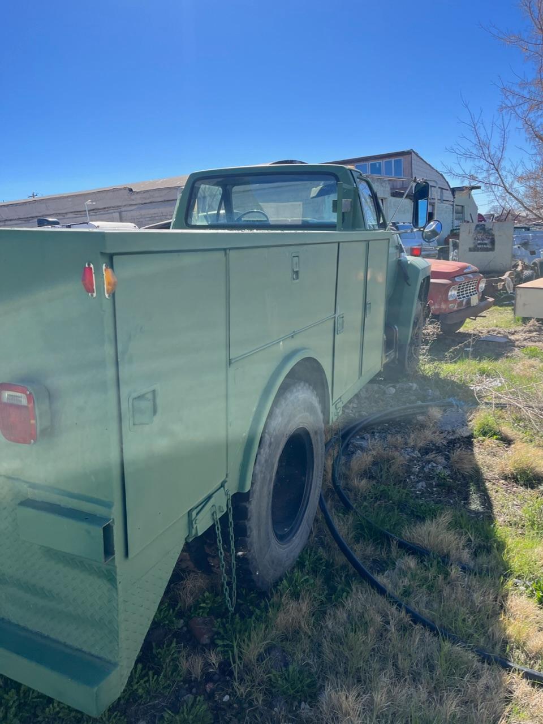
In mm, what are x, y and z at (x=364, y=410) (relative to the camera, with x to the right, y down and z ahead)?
(866, 456, 5285)

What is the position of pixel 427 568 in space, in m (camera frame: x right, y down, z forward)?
(0.81, 1.06, 2.93)

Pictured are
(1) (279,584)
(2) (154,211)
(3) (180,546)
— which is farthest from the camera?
(2) (154,211)

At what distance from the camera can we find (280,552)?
8.84ft

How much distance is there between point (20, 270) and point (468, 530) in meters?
2.78

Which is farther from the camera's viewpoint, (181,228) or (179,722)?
(181,228)

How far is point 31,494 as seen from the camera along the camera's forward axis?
1661 millimetres

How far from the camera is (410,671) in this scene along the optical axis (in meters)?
2.28

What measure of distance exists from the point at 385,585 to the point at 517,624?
1.96 ft

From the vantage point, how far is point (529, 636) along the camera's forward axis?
97.0 inches

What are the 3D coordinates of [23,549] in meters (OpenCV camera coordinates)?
(-0.76, 0.57, 1.73)

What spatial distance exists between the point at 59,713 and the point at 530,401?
164 inches

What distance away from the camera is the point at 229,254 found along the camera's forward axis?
1.99 metres

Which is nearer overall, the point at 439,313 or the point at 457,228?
the point at 439,313

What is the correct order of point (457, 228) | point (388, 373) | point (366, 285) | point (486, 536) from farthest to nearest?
point (457, 228), point (388, 373), point (366, 285), point (486, 536)

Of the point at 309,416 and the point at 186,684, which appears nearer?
the point at 186,684

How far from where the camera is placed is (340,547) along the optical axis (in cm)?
298

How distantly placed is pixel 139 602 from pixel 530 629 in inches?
70.2

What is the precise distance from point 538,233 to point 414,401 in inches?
574

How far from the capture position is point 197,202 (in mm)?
4523

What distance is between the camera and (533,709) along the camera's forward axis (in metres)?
2.14

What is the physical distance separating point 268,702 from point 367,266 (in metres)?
2.66

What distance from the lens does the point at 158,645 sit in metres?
2.40
